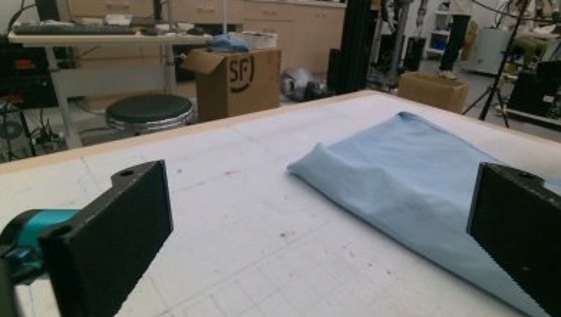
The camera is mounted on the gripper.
Which one is farther, camera-wise: point [306, 175] or point [217, 85]? Answer in a sentence. Answer: In terms of distance to the camera, between point [306, 175] and point [217, 85] the larger belongs to point [217, 85].
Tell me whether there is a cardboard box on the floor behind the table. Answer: Yes, a cardboard box is on the floor behind the table.
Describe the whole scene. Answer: A light blue piece of fabric lies on a white tabletop, with two black gripper fingers showing at the left and right. Behind the table is a cluttered room with a desk, a round black stool, cardboard boxes, cabinets and various equipment.
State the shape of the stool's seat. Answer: The stool's seat is round.
From where this photo was taken, how far away is point [362, 154]? Answer in a sentence. Answer: The z-distance from the camera to point [362, 154] is 15.9 inches.
what depth is the cloth located at [415, 175] at
Answer in a sentence. Answer: The camera sees the cloth located at [415, 175] at a depth of 14.2 inches.
